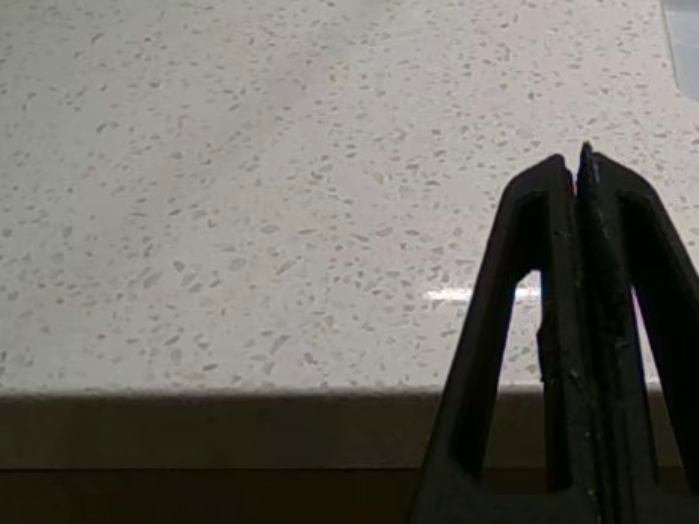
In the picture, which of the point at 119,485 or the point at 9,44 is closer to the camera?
the point at 119,485

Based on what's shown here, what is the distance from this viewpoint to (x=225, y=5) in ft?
1.473

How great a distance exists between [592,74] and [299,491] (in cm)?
18.8

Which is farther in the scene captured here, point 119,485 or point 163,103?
point 163,103

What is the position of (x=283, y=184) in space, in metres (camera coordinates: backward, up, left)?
(-0.348, 0.027, 0.022)

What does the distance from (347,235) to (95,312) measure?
3.18 inches

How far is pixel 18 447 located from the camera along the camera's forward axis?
317 millimetres

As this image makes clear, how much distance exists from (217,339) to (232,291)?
1.9cm

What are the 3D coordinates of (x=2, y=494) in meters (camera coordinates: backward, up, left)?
(-0.376, -0.084, 0.123)

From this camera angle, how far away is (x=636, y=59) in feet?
1.213

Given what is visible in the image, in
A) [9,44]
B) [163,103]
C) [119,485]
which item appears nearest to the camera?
[119,485]

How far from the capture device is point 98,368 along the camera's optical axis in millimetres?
300

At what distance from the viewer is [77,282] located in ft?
1.080

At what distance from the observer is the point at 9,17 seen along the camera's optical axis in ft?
1.539

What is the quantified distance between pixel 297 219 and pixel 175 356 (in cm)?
6.4

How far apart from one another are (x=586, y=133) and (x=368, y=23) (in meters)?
0.121

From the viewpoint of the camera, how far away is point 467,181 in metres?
0.333

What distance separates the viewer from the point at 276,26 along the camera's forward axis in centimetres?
42.9

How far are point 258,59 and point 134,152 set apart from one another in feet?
0.226

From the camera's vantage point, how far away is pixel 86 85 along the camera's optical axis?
1.367ft

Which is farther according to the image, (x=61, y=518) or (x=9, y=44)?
(x=9, y=44)

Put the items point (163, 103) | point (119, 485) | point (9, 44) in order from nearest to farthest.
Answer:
point (119, 485) < point (163, 103) < point (9, 44)

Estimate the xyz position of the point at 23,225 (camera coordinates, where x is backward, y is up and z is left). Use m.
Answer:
(-0.356, 0.013, 0.110)
